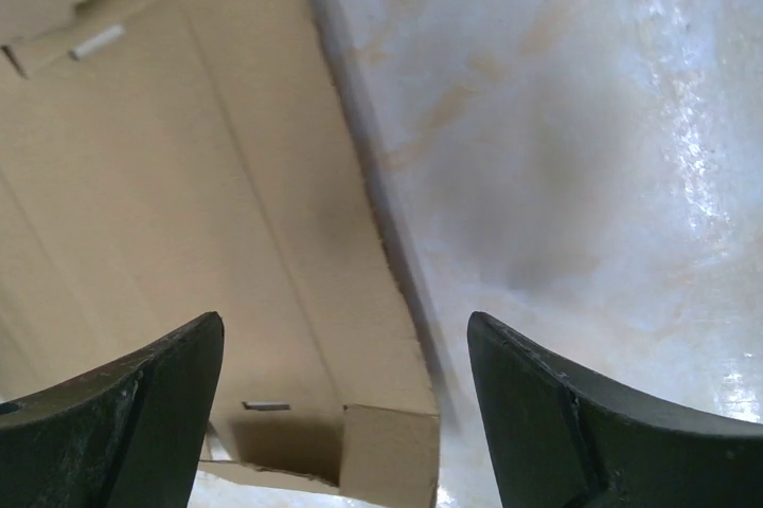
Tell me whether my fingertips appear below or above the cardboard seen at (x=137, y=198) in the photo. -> Below.
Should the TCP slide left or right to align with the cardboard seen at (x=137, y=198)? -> Left.
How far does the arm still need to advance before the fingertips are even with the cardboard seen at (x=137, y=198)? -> 3 inches.
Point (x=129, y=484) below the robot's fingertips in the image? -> Yes.
